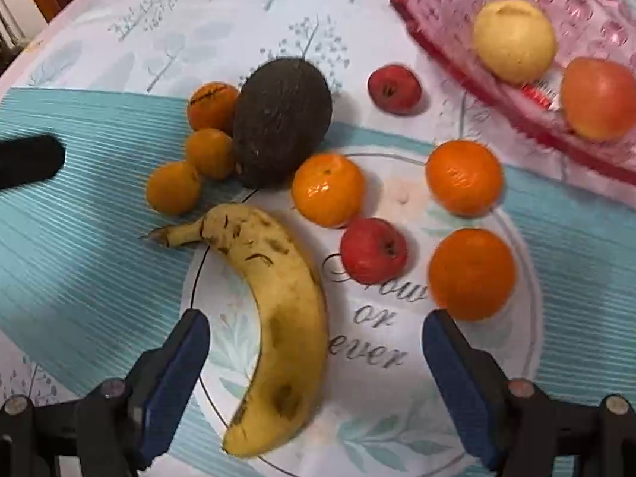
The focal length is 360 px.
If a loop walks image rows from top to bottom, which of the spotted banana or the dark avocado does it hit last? The spotted banana.
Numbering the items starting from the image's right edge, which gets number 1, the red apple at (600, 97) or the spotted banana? The red apple.
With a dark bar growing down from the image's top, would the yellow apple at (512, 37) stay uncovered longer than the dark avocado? No.
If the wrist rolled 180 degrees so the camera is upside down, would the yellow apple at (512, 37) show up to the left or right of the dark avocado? Left.
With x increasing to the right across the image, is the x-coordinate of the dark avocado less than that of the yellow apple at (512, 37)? Yes.
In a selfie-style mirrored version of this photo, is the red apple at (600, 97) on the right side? No.
